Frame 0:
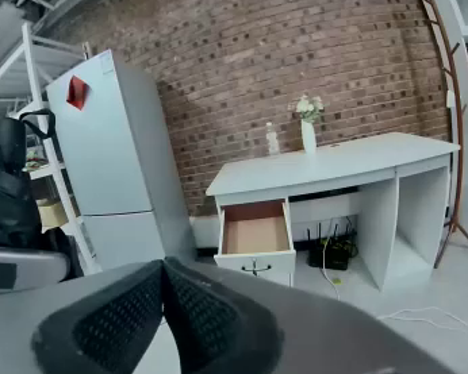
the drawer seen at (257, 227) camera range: 101.0 cm.
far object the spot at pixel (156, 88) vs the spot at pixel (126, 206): The spot at pixel (156, 88).
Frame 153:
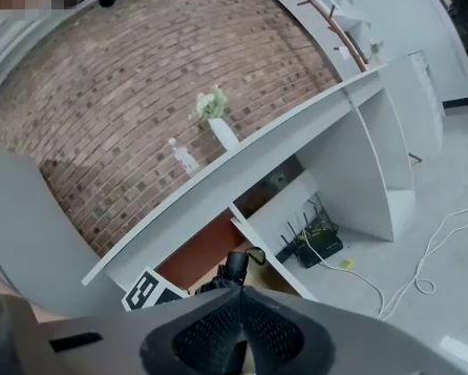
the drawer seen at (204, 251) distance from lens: 36.8 cm.
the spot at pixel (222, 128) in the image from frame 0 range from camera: 135.2 cm.
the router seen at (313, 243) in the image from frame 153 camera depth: 84.0 cm.
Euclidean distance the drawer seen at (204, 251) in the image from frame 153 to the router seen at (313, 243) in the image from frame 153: 75.2 cm.
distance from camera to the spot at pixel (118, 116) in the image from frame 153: 71.7 cm.
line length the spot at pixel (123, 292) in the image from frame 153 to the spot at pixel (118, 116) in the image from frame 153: 90.0 cm.
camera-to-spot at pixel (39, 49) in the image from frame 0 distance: 69.4 cm.
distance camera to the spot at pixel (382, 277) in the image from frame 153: 42.6 cm.
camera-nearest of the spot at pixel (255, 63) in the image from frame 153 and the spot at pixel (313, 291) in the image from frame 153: The spot at pixel (313, 291) in the image from frame 153.
